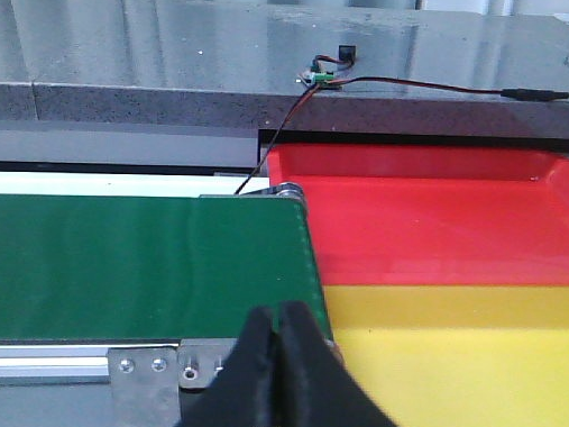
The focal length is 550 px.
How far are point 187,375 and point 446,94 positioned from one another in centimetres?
41.3

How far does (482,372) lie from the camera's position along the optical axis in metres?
0.353

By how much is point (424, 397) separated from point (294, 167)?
12.43 inches

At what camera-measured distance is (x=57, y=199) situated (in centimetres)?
38.6

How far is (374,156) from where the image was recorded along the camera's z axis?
1.943 ft

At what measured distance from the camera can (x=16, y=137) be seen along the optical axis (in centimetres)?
57.2

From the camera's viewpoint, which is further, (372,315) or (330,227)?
(330,227)

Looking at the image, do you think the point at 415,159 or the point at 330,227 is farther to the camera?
the point at 415,159

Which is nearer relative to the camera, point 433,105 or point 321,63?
point 433,105

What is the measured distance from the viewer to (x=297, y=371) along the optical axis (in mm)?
86

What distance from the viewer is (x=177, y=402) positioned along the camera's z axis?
28.3cm

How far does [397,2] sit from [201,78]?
690 mm

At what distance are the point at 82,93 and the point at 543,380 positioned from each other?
18.23 inches

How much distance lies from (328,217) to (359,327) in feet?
0.527

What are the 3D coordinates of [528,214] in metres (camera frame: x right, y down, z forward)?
(0.241, 0.000, 0.551)

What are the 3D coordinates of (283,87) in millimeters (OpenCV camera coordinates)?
(-1, -133, 573)

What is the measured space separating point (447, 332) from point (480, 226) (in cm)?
17.3

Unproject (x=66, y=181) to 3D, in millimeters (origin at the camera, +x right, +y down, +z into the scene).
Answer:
(-224, -33, 566)

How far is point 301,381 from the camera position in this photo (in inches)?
3.30

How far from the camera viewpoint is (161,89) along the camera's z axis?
543mm

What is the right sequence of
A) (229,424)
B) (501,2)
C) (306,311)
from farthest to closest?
(501,2)
(306,311)
(229,424)

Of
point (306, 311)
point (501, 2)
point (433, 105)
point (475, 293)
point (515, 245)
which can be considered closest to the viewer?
point (306, 311)

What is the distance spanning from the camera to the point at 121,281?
308 mm
